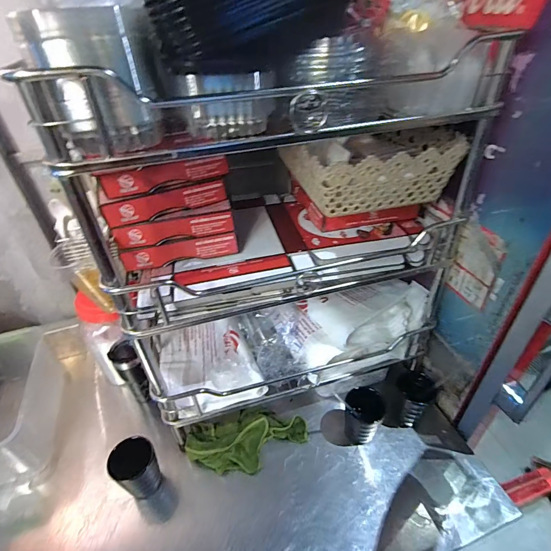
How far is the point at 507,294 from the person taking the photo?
553mm

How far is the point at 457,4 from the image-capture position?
1.597 ft

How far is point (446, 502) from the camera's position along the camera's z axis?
0.633 metres

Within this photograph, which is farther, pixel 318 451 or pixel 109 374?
pixel 109 374

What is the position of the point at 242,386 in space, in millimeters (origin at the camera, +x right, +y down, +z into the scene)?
(-65, 216, 672)

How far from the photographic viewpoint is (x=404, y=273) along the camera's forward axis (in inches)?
24.02

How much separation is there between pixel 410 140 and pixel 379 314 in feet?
1.151

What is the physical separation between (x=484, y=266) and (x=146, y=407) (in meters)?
0.804

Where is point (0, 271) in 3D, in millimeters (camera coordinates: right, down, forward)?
(-681, -9, 867)

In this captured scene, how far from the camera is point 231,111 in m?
0.403

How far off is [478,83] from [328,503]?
72.3 cm

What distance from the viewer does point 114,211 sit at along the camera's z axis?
553mm

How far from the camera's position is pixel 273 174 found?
96.2 centimetres

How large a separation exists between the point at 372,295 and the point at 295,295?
0.283 metres

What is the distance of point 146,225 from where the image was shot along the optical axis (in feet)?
1.907

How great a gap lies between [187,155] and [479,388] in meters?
0.664

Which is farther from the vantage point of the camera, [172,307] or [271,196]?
[271,196]

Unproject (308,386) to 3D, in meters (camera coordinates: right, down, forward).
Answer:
(0.068, 0.232, 0.716)

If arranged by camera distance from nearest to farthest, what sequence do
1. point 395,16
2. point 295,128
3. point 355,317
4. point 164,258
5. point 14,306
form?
point 295,128
point 395,16
point 164,258
point 355,317
point 14,306

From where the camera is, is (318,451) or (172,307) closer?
(172,307)

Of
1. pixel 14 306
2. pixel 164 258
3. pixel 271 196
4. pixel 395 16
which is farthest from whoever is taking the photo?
pixel 14 306

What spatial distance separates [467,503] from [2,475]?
92.8cm

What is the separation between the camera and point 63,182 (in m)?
0.382
